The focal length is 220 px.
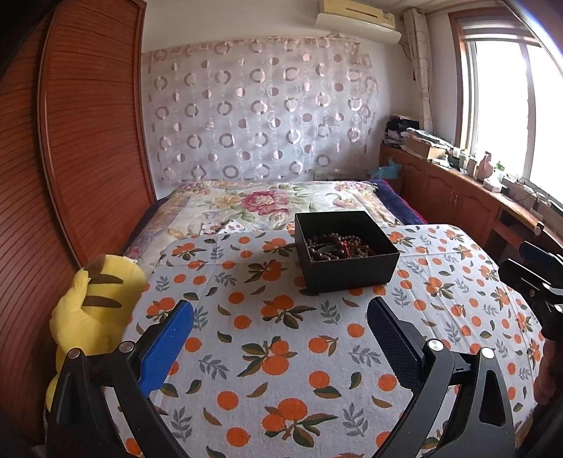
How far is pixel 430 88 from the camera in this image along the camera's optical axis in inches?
57.01

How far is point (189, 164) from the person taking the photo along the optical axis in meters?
1.989

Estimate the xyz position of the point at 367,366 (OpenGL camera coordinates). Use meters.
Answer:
(0.092, -0.145, -0.184)

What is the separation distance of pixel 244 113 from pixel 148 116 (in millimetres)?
992

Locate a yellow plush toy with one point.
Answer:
[95,306]

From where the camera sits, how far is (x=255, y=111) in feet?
5.975

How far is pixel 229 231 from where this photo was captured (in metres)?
0.908

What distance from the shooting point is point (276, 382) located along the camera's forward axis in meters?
0.175

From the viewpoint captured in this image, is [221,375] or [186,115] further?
[186,115]

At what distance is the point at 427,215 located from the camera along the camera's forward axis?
151.0cm

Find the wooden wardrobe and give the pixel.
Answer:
(70,158)

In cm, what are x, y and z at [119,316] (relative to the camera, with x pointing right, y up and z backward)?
(-35.5, -18.4, -34.7)

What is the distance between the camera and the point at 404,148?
5.715ft

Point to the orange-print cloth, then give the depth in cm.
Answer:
(281,352), 20.6 cm

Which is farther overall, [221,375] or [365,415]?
[221,375]

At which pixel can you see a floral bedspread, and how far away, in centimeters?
(267, 204), 117.7 centimeters

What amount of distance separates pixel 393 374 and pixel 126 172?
123.3 centimetres

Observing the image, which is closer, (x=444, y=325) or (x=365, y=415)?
(x=365, y=415)

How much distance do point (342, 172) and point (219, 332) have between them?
220.1 centimetres

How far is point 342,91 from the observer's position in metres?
1.764

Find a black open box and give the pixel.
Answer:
(346,255)

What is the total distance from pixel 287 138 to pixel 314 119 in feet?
1.098
